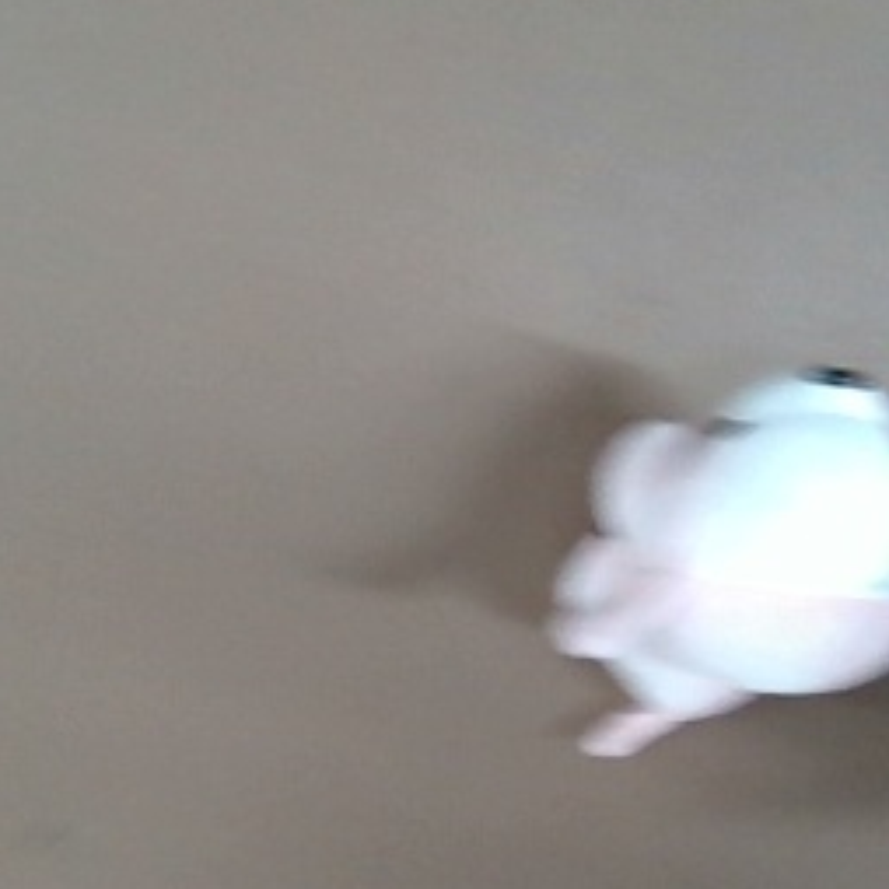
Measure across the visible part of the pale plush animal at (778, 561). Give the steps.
Real size ≈ 10.4 cm
Endpoints: (728, 400), (820, 694)
Size in pixels = sqrt((820 - 728)^2 + (694 - 400)^2) = 308 px
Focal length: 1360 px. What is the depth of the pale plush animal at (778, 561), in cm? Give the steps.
Depth = focal length * real size / size in pixels = 1360 * 10.4 / 308 = 45.9 cm
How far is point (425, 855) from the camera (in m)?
0.606
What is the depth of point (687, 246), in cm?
55.8
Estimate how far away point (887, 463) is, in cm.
43.0
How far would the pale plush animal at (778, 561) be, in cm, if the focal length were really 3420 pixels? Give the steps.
Depth = focal length * real size / size in pixels = 3420 * 10.4 / 308 = 115.5 cm
